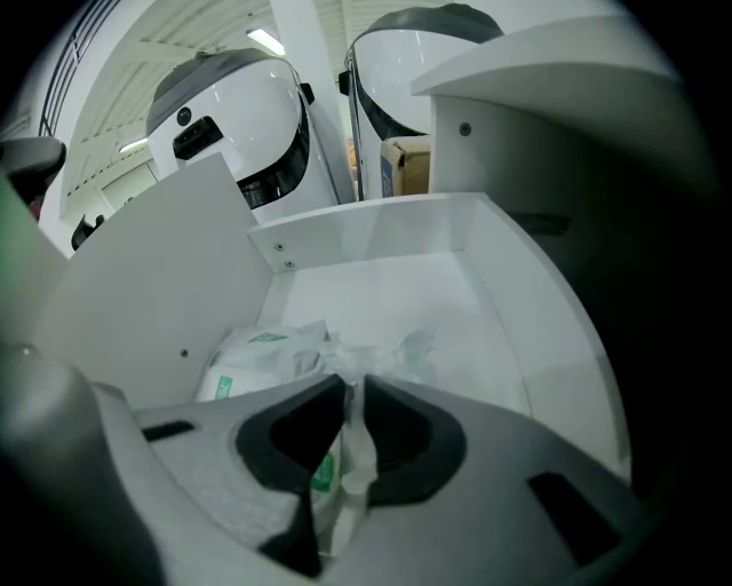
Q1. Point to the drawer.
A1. x=376, y=238

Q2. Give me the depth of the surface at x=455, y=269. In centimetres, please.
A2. 20.5

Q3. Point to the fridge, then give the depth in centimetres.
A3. fridge not visible

